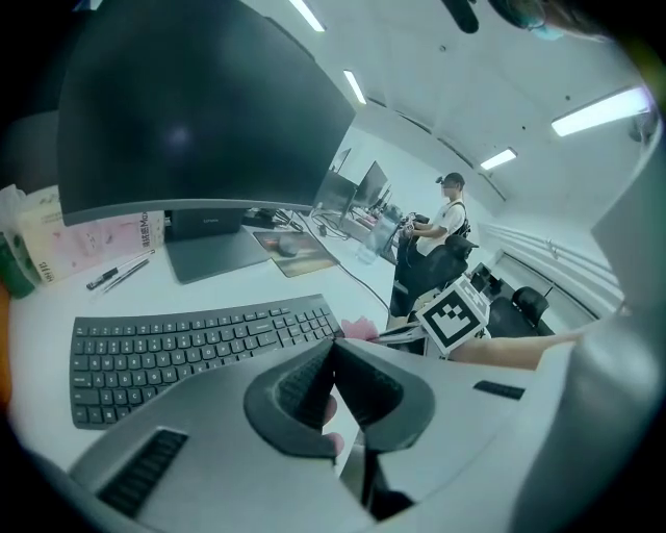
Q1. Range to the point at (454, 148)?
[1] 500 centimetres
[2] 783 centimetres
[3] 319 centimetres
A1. [3] 319 centimetres

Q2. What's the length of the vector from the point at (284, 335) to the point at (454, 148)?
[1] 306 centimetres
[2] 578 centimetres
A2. [2] 578 centimetres

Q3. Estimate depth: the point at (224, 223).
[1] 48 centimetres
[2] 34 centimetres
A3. [2] 34 centimetres

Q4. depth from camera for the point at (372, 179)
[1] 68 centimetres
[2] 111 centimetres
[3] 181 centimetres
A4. [2] 111 centimetres

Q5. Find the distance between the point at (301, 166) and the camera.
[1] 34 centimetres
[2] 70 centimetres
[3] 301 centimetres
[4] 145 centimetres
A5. [1] 34 centimetres

